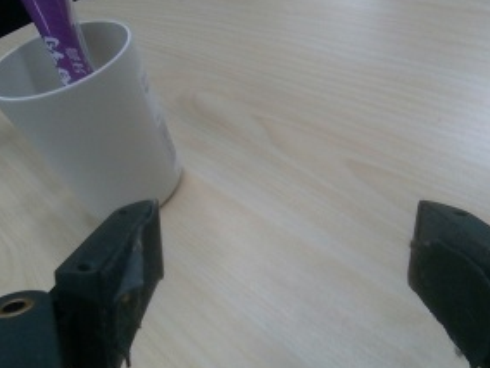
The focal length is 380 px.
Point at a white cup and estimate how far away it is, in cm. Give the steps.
Location: (90, 123)
Opposite edges: (34, 145), (156, 98)
Span in the image = sqrt((156 - 34)^2 + (145 - 98)^2) = 131 px
Actual span ≈ 6.7 cm
Distance from the camera = focal length * actual span / span in the image = 380 * 6.7 / 131 = 19.4 cm
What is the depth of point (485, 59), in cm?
28.6
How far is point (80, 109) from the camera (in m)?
0.173
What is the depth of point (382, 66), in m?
0.303
